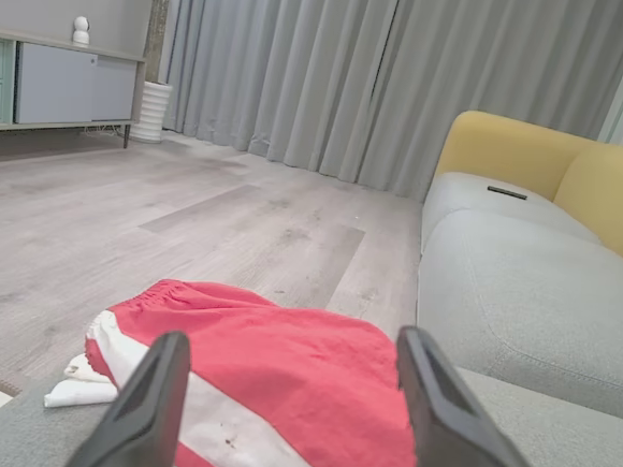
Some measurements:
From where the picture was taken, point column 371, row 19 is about 371.0 cm away.
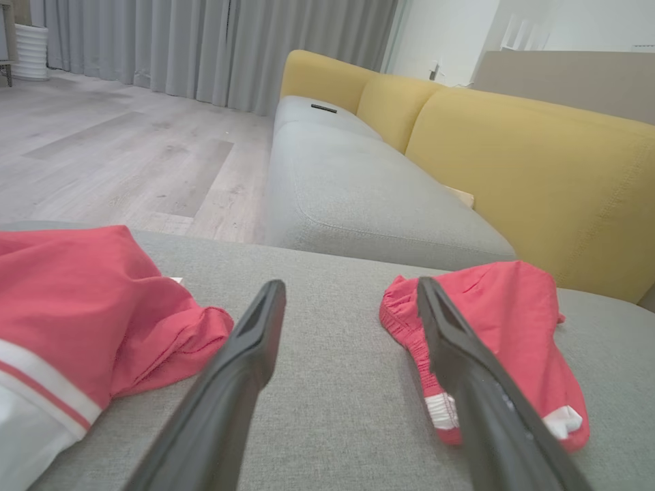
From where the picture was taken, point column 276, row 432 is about 20.5 cm away.
